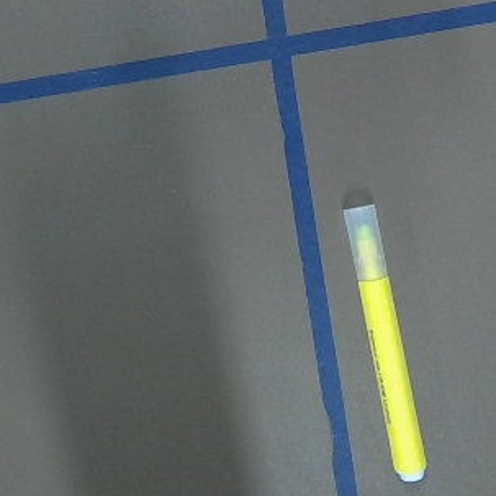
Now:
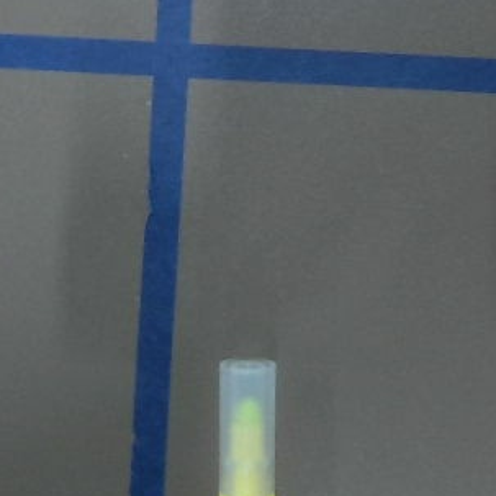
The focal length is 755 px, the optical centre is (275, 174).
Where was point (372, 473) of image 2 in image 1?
[441, 256]
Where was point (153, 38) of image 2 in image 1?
[265, 37]
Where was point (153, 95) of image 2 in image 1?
[272, 70]
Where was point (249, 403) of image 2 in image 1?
[364, 227]
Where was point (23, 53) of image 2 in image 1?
[194, 62]
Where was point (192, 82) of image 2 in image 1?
[293, 58]
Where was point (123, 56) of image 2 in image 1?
[251, 51]
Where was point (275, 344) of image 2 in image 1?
[371, 194]
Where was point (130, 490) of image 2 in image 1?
[306, 293]
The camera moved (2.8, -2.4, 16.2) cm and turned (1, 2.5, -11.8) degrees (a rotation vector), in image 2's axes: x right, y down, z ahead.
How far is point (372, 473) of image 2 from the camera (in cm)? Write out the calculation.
In image 1: (441, 256)
Lens distortion: small
With the camera's turn undone = (441, 256) rotated by (-1, -2.5, 11.8) degrees = (386, 297)
Parallax in y = 297 - 473 = -176 px
Pixels from centre = 297 - 174 = 123 px
Depth = (focal length * move down - pixels from centre * move ahead) / parallax = (755 * (-2.4) - 123 * 16.2) / (-176) = (-1812 - 1992.6) / (-176) = -3804.6 / (-176) = 21.6 cm
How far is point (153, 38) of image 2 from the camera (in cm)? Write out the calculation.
In image 1: (265, 37)
Lens distortion: small
With the camera's turn undone = (265, 37) rotated by (-1, -2.5, 11.8) degrees = (259, 48)
Parallax in x = 259 - 153 = 106 px
Pixels from centre = 259 - 275 = -16 px
Depth = (focal length * move right - pixels from centre * move ahead) / parallax = (755 * 2.8 - (-16) * 16.2) / 106 = (2114 - (-259.2)) / 106 = 2373.2 / 106 = 22.4 cm
